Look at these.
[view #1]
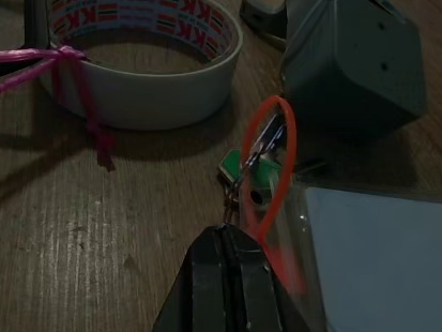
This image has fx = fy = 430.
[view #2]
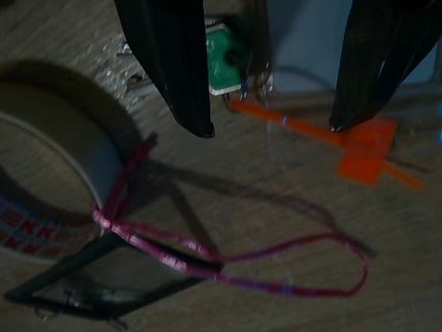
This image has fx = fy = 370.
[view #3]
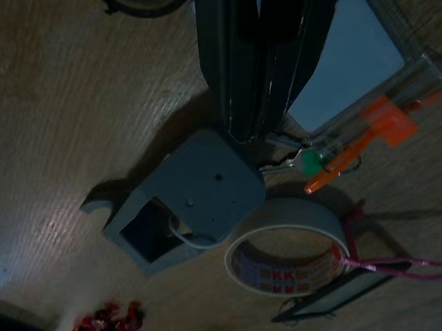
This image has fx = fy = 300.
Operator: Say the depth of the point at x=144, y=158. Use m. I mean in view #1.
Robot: 0.19 m
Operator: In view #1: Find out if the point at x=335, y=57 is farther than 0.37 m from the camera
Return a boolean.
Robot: false
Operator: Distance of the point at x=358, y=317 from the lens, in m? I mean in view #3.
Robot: 0.31 m
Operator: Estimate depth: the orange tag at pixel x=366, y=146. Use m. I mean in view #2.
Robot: 0.15 m
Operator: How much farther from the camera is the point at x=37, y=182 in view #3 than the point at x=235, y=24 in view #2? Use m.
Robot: 0.10 m
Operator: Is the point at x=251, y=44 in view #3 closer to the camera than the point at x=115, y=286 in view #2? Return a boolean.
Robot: true
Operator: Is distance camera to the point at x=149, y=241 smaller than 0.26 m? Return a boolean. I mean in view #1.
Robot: true
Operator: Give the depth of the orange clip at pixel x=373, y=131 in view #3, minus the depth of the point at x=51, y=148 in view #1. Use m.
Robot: -0.03 m
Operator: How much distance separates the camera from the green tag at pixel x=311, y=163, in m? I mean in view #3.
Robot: 0.18 m
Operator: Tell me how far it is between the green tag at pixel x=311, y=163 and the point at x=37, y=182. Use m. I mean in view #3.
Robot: 0.20 m
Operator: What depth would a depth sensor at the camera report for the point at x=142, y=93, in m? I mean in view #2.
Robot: 0.16 m
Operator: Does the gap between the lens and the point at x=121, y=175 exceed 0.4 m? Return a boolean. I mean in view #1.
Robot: false
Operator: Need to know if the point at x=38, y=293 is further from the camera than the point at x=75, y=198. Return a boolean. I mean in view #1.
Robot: false
